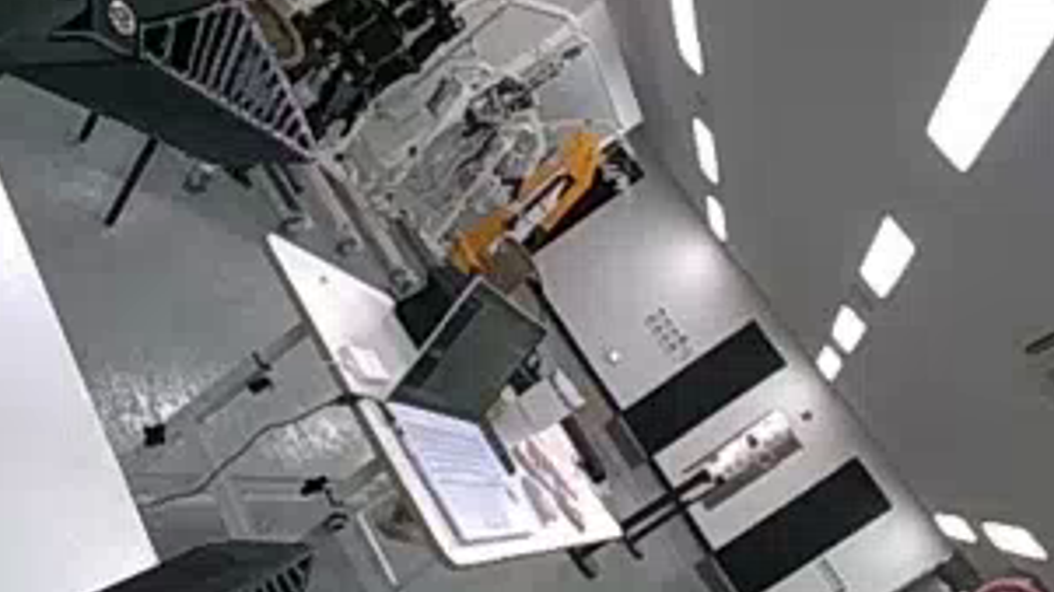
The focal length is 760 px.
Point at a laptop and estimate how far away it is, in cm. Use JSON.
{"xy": [484, 338], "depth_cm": 124.7}
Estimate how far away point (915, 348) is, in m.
5.725
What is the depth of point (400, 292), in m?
4.411
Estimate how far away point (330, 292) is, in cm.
125.7
